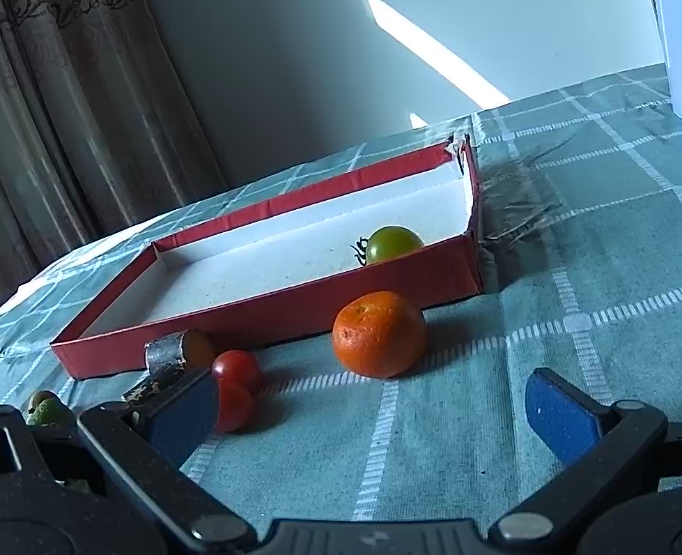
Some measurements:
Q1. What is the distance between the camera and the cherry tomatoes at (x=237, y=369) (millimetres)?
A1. ~261mm.

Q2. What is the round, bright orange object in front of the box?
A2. A mandarin

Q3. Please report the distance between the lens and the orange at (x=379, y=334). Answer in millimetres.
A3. ~229mm.

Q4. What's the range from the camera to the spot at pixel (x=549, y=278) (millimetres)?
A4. ~255mm.

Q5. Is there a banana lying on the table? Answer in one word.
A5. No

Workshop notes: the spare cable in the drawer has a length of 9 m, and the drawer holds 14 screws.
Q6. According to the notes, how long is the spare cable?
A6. The spare cable is 9 m long.

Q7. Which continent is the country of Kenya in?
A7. Kenya is in Africa.

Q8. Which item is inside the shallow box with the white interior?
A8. A green tomato is inside the box.

